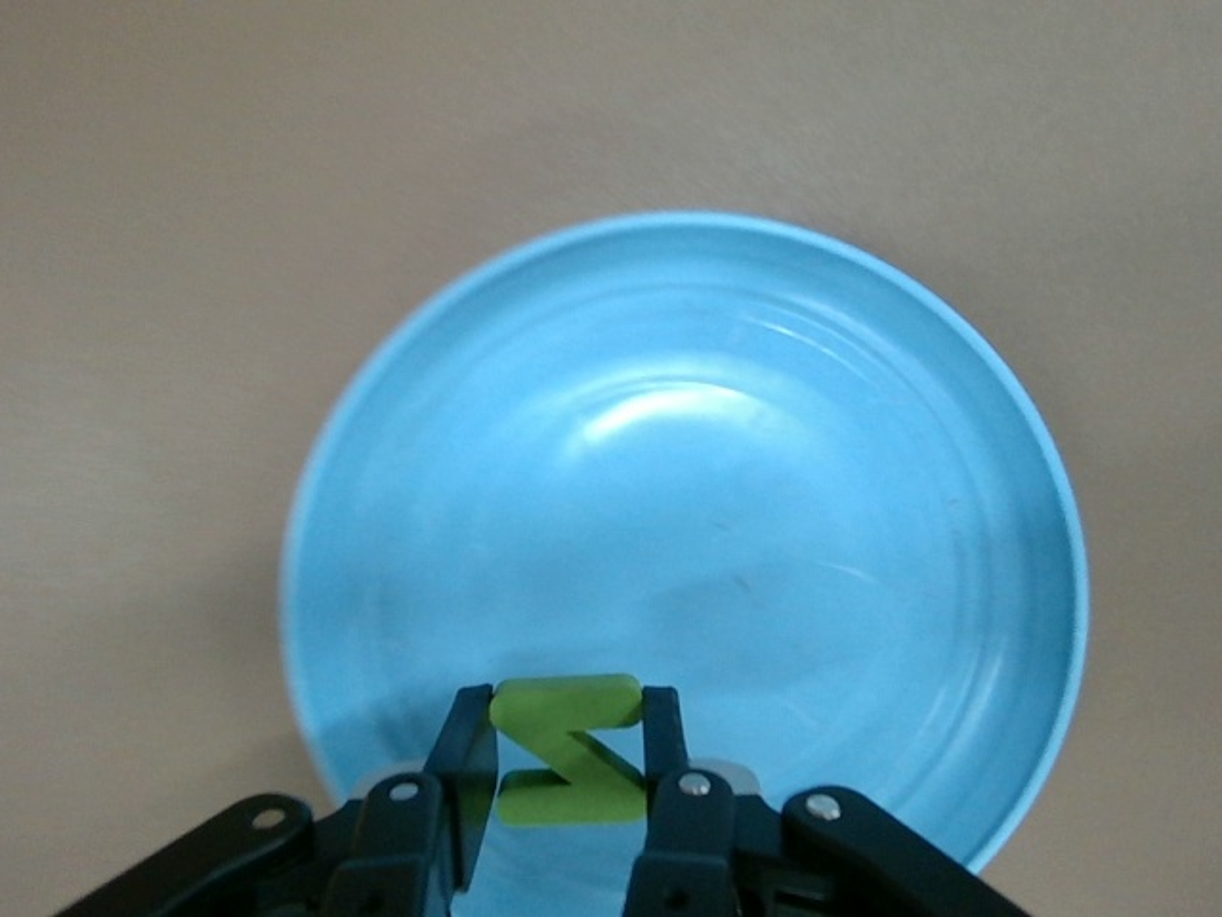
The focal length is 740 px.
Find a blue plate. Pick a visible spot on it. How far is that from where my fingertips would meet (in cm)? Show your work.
Where the fingertips would meet: at (566, 730), depth ≈ 16.4 cm
Blue plate: at (697, 453), depth ≈ 19.8 cm
Forward = object depth − fingertip depth = 19.8 − 16.4 = 3.4 cm
Right of the fingertips ≈ 3.3 cm
Down from the fingertips ≈ -6.2 cm
Straight-line distance = √(forward² + right² + down²) = √(3.4² + 3.3² + (-6.2)²) = 7.8 cm
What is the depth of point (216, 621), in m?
0.208
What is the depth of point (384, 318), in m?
0.200
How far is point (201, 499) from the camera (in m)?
0.205
